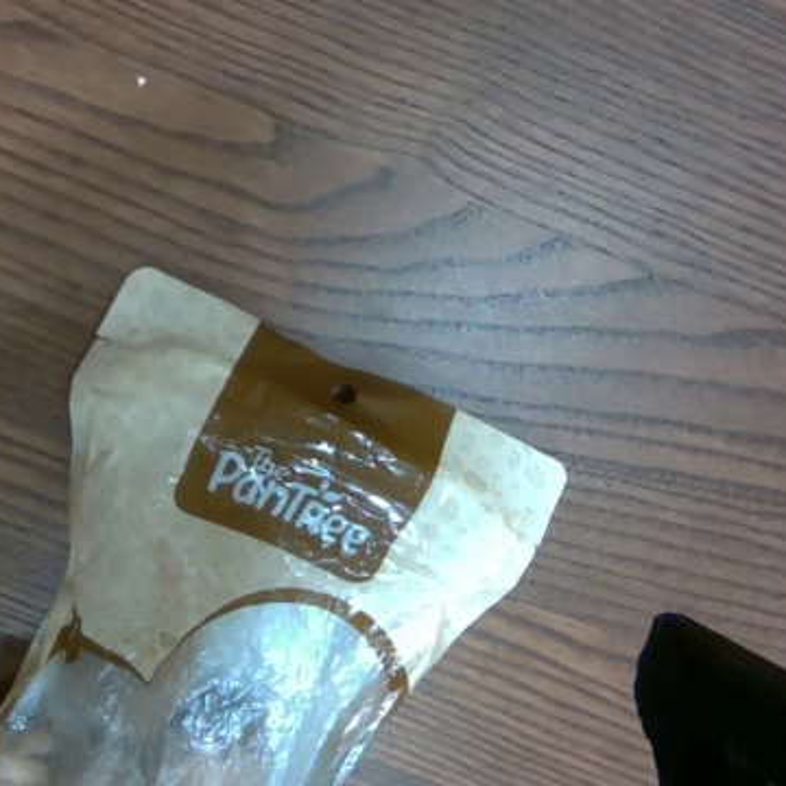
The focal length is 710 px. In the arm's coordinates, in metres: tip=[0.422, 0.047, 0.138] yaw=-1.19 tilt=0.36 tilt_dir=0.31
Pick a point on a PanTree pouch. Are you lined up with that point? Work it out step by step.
PanTree pouch: at (308, 514)
Going straight down, the gripper lands at: (281, 468)
Gap right in the image ≈ 0.008 m
Gap up in the image ≈ -0.015 m
Image right, in the arm's axes = (cos(yaw), sin(yaw)) = (cos(-1.19), sin(-1.19)) = (0.372, -0.928)
Image up, in the arm's axes = (-sin(yaw), cos(yaw)) = (0.928, 0.372)
Move = gap right · image right + gap up · image up = 0.008 · (0.372, -0.928) + (-0.015) · (0.928, 0.372) = (-0.011, -0.013) m
New position = tip + move = (0.422, 0.047) + (-0.011, -0.013) = (0.411, 0.034) m
Distance to move = √((-0.011)² + (-0.013)²) = 0.017 m
Lined up (within 0.02 m)? 0.017 < 0.02, so yes
